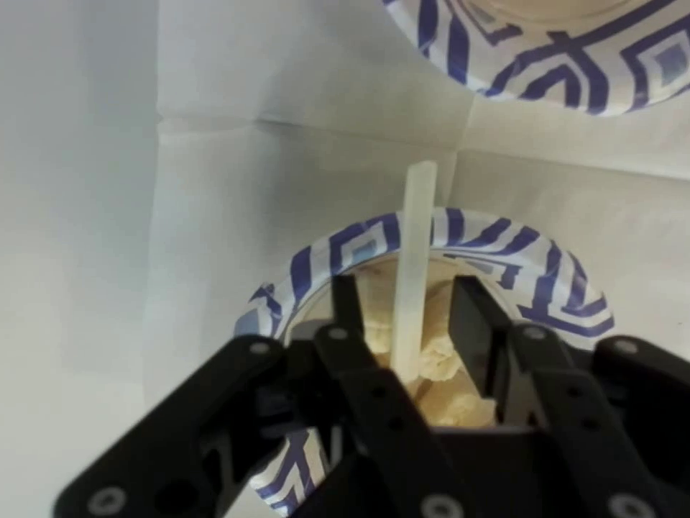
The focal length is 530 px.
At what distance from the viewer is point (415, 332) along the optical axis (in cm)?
20.6

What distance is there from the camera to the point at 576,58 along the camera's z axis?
17.6cm

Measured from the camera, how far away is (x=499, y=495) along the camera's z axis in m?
0.083

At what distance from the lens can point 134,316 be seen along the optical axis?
0.217 metres

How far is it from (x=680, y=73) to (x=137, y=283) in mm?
203

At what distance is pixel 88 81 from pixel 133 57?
19 mm

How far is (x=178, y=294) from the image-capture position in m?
0.216

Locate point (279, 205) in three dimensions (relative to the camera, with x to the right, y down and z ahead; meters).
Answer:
(-0.026, -0.021, 0.207)

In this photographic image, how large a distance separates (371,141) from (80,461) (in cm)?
20.0

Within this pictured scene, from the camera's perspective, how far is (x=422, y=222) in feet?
0.591

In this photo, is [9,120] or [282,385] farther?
[9,120]

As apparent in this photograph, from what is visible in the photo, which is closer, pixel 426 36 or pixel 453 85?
pixel 426 36

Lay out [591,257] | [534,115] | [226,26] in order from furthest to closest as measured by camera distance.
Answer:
[591,257] > [534,115] > [226,26]

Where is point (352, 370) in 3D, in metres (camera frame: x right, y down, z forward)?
(0.001, 0.022, 0.105)

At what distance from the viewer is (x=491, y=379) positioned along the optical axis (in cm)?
14.0

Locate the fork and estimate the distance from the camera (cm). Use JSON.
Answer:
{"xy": [415, 244], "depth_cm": 18.4}

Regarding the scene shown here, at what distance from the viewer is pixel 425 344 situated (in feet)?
0.710

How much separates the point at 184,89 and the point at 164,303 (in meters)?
0.087
